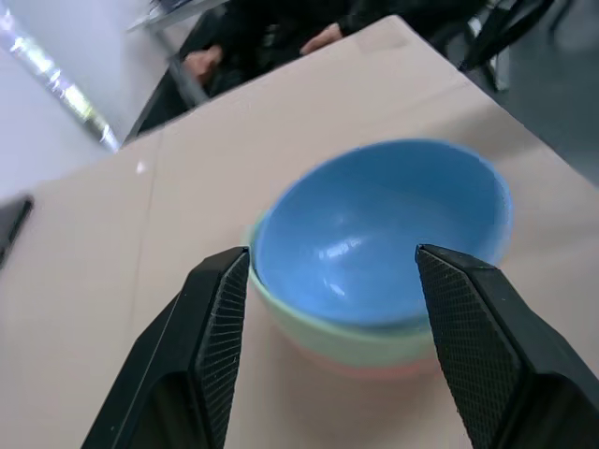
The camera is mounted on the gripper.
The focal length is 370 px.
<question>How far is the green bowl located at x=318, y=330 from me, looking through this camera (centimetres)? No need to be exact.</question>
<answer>15 centimetres</answer>
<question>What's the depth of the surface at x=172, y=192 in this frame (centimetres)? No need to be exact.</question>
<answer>45 centimetres</answer>
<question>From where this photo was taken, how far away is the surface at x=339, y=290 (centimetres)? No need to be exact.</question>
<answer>23 centimetres</answer>
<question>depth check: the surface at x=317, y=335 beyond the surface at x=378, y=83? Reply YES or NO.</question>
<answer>NO</answer>
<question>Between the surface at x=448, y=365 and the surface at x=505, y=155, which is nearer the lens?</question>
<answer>the surface at x=448, y=365</answer>
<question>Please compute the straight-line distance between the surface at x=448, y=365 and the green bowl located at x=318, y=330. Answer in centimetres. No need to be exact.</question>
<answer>8 centimetres</answer>
